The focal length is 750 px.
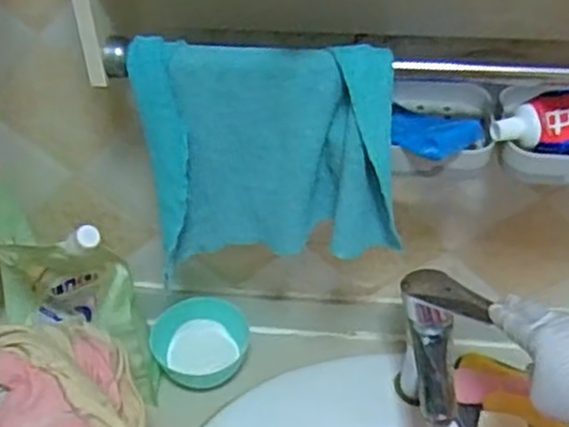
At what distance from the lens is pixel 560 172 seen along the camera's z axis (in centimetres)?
56.4

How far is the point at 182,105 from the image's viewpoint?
1.833 ft

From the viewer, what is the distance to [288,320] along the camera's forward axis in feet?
2.755

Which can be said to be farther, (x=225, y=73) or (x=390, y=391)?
(x=390, y=391)

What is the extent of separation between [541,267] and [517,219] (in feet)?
0.243

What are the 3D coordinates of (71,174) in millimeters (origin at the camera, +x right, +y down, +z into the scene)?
(-213, -39, 749)

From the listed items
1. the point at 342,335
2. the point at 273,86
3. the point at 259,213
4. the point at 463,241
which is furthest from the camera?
the point at 342,335

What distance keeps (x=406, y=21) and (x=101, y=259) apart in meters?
0.351

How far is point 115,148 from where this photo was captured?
28.35 inches

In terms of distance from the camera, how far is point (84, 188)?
0.765 metres

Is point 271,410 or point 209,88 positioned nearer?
point 209,88

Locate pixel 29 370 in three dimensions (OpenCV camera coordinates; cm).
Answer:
(-19.6, 12.1, 57.4)

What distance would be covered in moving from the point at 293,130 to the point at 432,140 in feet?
0.332

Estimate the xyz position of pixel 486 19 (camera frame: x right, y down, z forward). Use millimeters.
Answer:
(178, -171, 670)

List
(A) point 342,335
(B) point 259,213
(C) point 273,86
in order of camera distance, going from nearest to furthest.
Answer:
(C) point 273,86
(B) point 259,213
(A) point 342,335

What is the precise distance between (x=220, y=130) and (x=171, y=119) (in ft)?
0.140

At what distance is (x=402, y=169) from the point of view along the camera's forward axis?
0.574 meters

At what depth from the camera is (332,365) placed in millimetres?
796

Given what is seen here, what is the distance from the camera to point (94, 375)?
0.600 meters

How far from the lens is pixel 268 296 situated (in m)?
0.828

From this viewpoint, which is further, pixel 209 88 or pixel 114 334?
pixel 114 334

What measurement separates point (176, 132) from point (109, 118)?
150mm

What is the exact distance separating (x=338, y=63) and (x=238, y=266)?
13.71 inches
